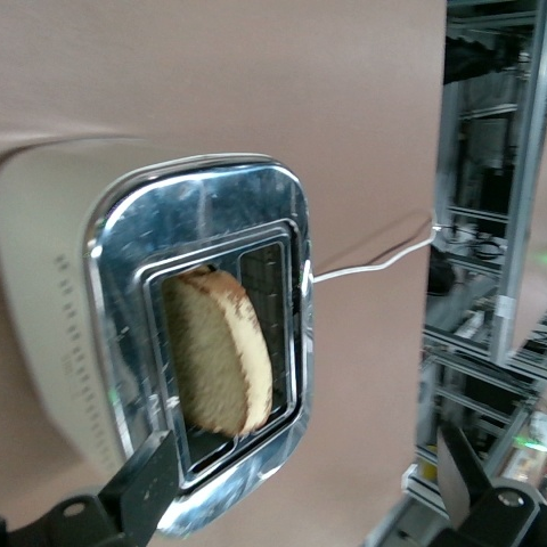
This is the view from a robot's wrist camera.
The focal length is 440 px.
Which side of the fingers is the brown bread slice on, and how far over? left 0.056 metres
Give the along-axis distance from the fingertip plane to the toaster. 0.086 metres
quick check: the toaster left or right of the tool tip left
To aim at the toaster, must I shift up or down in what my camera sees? up
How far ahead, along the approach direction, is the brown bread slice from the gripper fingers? 0.087 metres
